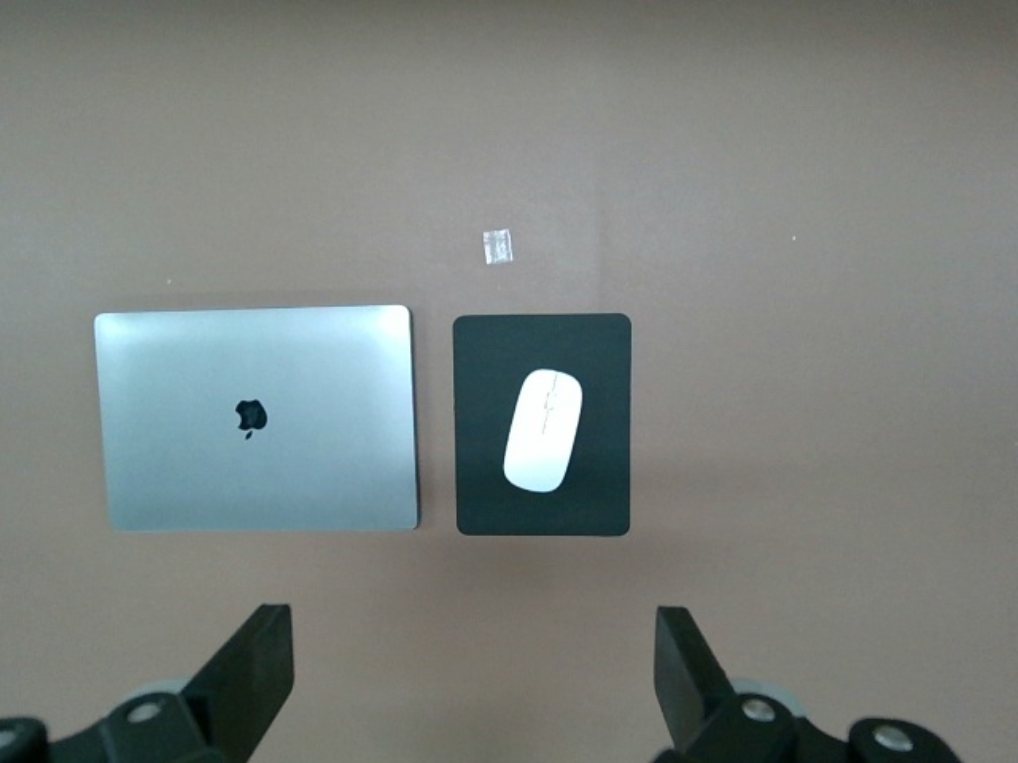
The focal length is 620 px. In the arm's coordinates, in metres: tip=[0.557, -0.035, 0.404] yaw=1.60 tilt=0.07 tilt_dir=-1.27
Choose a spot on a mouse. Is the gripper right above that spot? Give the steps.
Mouse: pixel (546, 417)
Spot straight below the gripper: (533, 409)
Error right in the picture ~ 0.012 m
Error up in the picture ~ -0.006 m
Picture right, in the arm's axes = (cos(yaw), sin(yaw)) = (cos(1.60), sin(1.60)) = (-0.029, 1.000)
Picture up, in the arm's axes = (-sin(yaw), cos(yaw)) = (-1.000, -0.029)
Move = error right * picture right + error up * picture up = 0.012 * (-0.029, 1.000) + (-0.006) * (-1.000, -0.029) = (0.006, 0.012) m
Goal = tip + move = (0.557, -0.035) + (0.006, 0.012) = (0.563, -0.023) m
Distance to move = sqrt(0.006**2 + 0.012**2) = 0.013 m
Lined up (within 0.02 m)? 0.013 < 0.02, so yes
